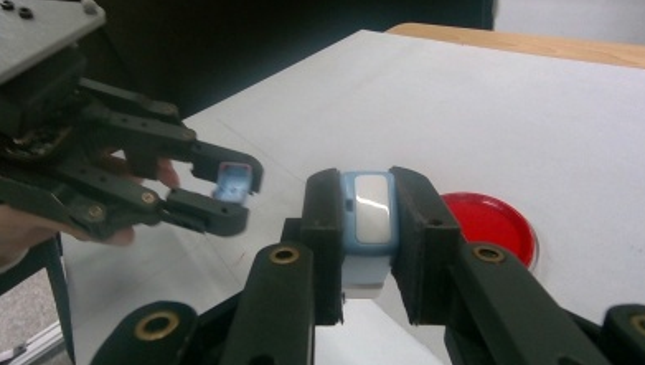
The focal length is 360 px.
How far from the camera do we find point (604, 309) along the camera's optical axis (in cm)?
17.3

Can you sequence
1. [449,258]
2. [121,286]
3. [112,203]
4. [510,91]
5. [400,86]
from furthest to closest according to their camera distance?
[400,86] > [510,91] > [121,286] > [112,203] > [449,258]

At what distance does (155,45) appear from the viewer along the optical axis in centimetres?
80.1

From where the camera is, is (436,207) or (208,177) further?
(208,177)

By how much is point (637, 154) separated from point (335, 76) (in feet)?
1.080

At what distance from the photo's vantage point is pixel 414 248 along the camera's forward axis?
0.076 metres

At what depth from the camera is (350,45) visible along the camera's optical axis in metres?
0.546

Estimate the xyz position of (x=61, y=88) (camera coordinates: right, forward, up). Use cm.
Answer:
(-11.6, 16.1, 4.2)

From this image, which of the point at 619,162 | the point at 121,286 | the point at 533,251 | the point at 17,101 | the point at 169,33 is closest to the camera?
the point at 17,101

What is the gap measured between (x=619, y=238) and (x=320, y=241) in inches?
8.30

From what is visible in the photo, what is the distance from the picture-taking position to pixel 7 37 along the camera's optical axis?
137 mm

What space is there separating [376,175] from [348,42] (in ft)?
1.692

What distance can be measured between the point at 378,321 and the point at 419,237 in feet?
0.469

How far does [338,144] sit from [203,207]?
197 millimetres

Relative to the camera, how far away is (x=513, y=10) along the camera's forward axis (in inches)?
57.86

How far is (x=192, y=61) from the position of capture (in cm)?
84.6

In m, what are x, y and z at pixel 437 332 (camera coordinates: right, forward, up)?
(0.061, 0.187, -0.079)

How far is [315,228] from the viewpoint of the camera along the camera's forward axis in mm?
76

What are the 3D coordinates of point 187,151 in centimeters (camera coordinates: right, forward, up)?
(-7.5, 20.0, 1.7)

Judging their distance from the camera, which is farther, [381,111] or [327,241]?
[381,111]

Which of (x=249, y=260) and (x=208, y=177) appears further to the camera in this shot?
(x=249, y=260)

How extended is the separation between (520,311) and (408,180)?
44 millimetres

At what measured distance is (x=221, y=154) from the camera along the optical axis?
0.675 ft
